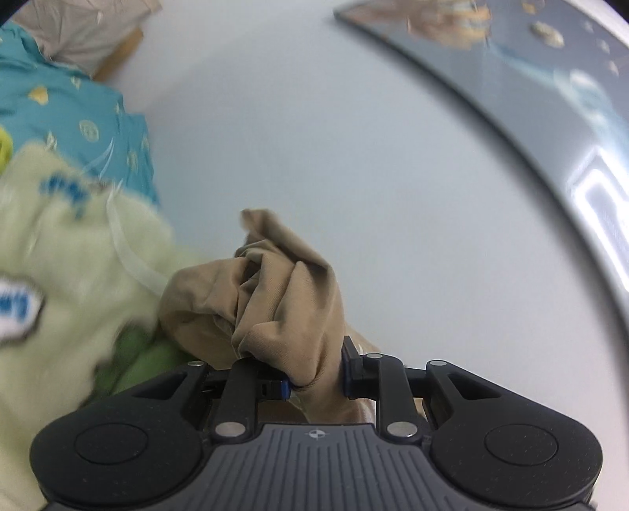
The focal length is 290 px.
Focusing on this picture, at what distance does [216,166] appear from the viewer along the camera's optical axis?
0.687 m

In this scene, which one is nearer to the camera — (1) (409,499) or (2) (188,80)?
(1) (409,499)

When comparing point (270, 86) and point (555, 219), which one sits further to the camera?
point (270, 86)

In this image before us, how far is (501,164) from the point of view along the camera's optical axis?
463 mm

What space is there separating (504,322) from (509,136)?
1.186 ft

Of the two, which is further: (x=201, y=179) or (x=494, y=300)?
(x=201, y=179)

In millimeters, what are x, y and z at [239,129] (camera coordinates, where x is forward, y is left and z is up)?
(692, 207, 383)

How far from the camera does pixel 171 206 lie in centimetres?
71.5

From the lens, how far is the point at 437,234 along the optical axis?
484 mm

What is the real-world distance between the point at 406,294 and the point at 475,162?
0.295 metres

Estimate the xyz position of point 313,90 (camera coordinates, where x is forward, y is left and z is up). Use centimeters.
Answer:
(64.0, 1.0, 46.8)

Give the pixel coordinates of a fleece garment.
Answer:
[71, 252]

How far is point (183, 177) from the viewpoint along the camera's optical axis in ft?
2.377

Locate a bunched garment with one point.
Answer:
[275,299]

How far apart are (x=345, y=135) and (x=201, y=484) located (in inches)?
25.33

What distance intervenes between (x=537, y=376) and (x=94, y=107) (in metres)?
1.249

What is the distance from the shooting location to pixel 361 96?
23.27 inches

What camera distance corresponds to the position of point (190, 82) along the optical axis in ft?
2.828

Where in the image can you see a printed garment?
(75, 114)

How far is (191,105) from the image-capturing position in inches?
31.98
